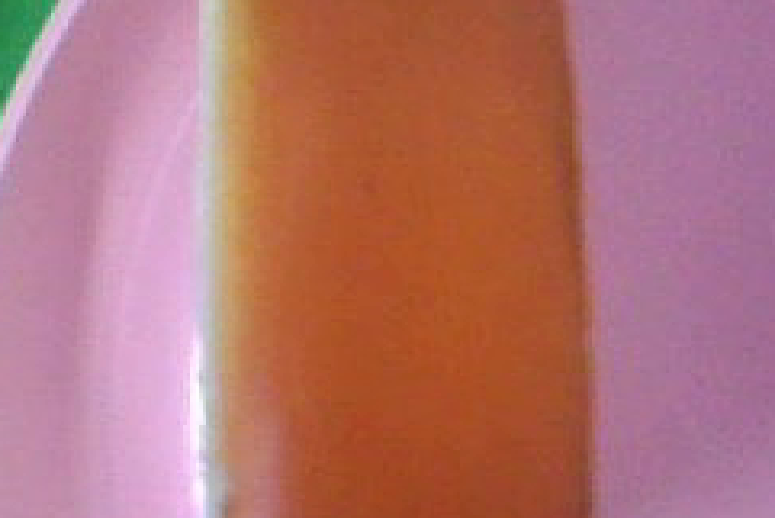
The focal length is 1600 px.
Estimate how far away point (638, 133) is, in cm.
20.3
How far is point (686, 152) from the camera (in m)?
0.201
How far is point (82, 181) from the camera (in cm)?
22.9
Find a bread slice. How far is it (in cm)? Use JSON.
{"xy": [390, 207], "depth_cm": 7.6}
